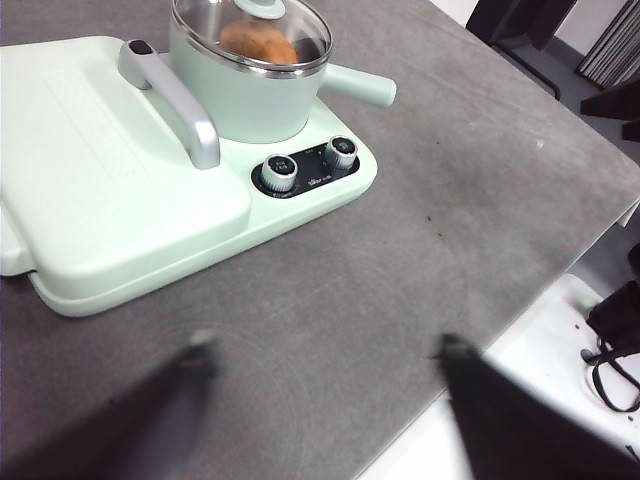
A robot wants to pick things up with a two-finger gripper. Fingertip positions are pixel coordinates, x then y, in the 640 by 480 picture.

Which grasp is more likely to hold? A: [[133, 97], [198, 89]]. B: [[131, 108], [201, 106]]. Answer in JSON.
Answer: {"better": "B", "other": "blocked"}

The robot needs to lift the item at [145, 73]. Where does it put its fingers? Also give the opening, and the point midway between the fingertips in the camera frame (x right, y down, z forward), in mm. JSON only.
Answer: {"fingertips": [[146, 131], [216, 122]], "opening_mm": 61, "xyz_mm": [-123, -98, 389]}

